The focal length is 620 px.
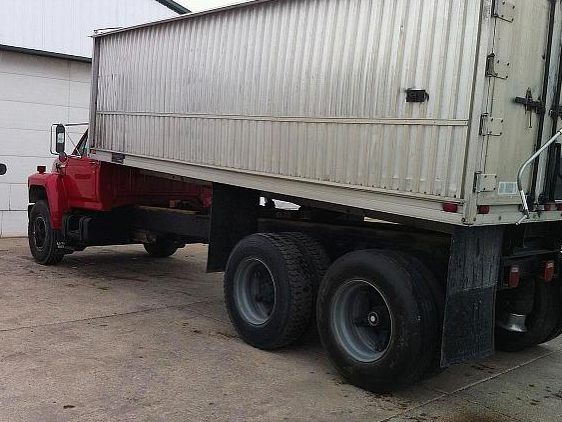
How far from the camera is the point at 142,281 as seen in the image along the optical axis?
8730 mm

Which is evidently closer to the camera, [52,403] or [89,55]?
[52,403]

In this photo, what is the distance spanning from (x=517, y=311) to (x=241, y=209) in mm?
2961

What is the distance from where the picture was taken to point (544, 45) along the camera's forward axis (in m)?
4.64

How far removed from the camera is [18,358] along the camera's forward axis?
5203mm

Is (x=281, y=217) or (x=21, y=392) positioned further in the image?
(x=281, y=217)

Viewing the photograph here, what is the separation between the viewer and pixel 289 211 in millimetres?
6825

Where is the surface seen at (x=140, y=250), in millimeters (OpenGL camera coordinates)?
(-2657, -744, -11668)

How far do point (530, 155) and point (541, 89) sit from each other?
50 cm

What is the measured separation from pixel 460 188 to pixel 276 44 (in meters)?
2.41

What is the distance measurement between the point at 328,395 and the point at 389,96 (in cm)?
234

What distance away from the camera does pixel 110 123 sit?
832 cm

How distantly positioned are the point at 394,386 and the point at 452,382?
0.78 m

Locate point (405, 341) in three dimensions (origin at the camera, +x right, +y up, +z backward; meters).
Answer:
(0.92, -0.96, -4.56)

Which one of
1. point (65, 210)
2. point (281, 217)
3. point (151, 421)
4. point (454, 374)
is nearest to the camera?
point (151, 421)

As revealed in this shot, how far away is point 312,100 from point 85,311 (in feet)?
11.5

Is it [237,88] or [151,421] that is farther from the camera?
[237,88]

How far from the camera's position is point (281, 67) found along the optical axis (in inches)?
225

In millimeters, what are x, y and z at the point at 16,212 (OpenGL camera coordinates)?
(-5310, -30, -12384)

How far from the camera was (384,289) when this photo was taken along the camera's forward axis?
15.4 ft

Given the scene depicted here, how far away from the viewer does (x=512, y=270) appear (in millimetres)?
5046

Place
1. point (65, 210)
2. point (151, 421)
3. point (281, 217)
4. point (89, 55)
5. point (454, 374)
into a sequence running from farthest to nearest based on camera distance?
point (89, 55) > point (65, 210) > point (281, 217) > point (454, 374) > point (151, 421)

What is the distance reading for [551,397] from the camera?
16.4ft
